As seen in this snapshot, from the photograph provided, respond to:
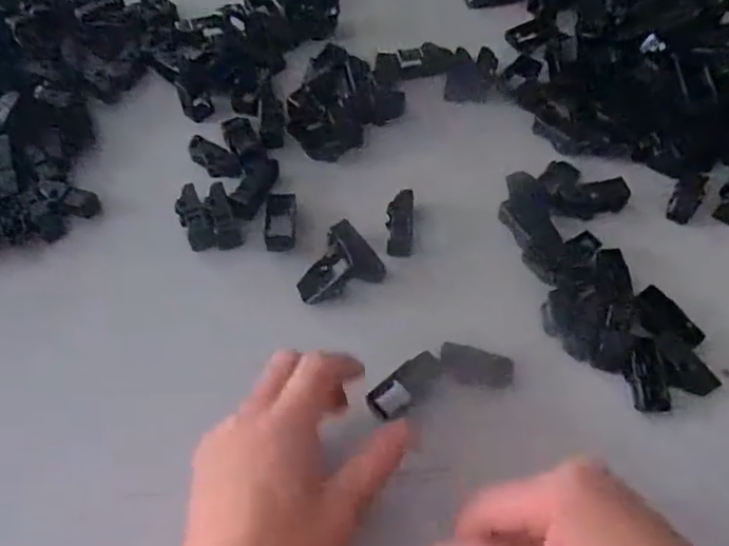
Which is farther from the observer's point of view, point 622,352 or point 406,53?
point 406,53

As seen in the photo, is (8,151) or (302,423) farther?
(8,151)

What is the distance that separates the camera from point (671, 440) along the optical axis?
38.3 cm

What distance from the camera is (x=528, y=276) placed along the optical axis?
43.0 cm

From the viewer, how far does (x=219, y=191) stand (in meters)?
0.458

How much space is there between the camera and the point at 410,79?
1.725ft

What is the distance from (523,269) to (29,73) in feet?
1.367

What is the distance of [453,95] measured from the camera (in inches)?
20.53

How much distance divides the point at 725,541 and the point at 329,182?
342 millimetres

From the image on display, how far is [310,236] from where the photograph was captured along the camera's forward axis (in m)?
0.454

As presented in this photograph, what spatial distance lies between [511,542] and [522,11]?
0.474 m

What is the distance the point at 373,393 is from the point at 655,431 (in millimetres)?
174

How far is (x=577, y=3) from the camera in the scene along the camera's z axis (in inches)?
22.64

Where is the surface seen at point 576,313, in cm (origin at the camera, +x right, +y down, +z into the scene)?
(14.1, 2.7, 41.7)

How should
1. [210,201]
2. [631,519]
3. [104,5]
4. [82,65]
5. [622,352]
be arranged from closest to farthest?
[631,519]
[622,352]
[210,201]
[82,65]
[104,5]

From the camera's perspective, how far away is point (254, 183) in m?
0.461

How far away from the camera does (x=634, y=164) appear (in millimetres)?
496

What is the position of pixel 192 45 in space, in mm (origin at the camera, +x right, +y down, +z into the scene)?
(-152, -201, 541)

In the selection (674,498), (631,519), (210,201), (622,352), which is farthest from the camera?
(210,201)

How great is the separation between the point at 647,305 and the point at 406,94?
25.2cm

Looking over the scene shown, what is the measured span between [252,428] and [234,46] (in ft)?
1.222

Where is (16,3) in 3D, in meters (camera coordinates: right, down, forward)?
(-0.315, -0.244, 0.546)

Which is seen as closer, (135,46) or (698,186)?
(698,186)
